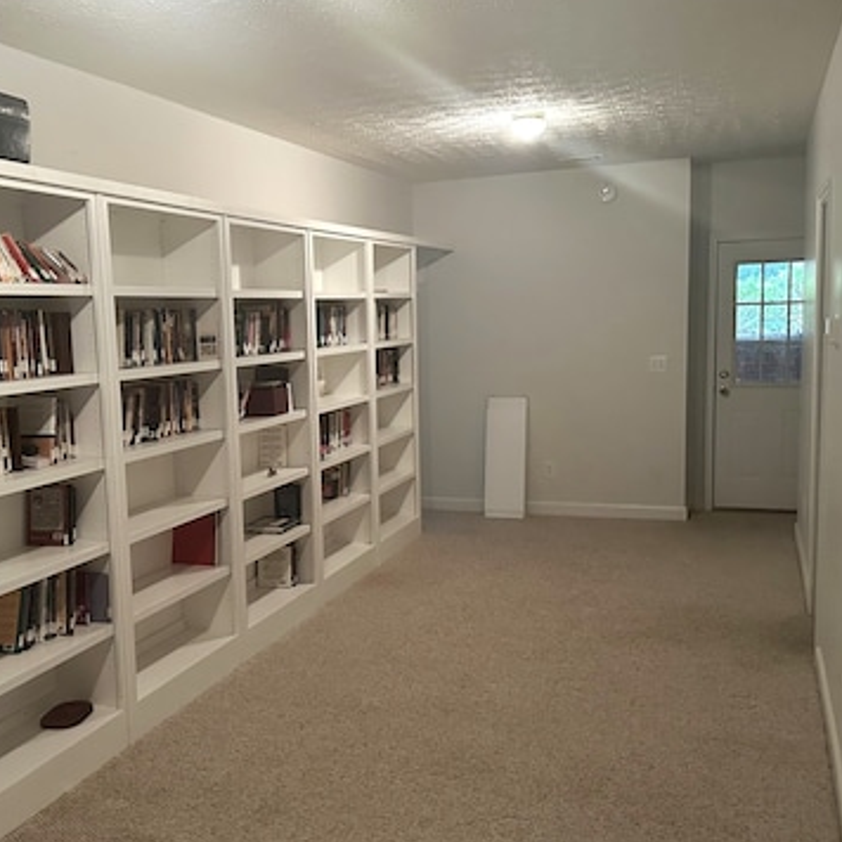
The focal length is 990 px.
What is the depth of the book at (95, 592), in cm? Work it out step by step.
Opposite edges: (91, 567), (93, 623)
Real size ≈ 20.0 cm
Apparent size = √((93 - 91)² + (623 - 567)²) = 56 px
Distance from the camera = focal length · real size / apparent size = 990 · 20.0 / 56 = 353.6 cm
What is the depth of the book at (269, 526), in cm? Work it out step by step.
Opposite edges: (245, 527), (301, 524)
Real size ≈ 28.6 cm
Apparent size = √((301 - 245)² + (527 - 524)²) = 56 px
Distance from the camera = focal length · real size / apparent size = 990 · 28.6 / 56 = 505.6 cm
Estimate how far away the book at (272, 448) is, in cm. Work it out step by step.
Opposite edges: (271, 429), (272, 476)
Real size ≈ 24.8 cm
Apparent size = √((272 - 271)² + (476 - 429)²) = 47 px
Distance from the camera = focal length · real size / apparent size = 990 · 24.8 / 47 = 522.4 cm
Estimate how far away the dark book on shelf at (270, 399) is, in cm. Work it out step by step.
Opposite edges: (244, 399), (292, 399)
Real size ≈ 23.1 cm
Apparent size = 292 - 244 = 48 px
Distance from the camera = focal length · real size / apparent size = 990 · 23.1 / 48 = 476.4 cm
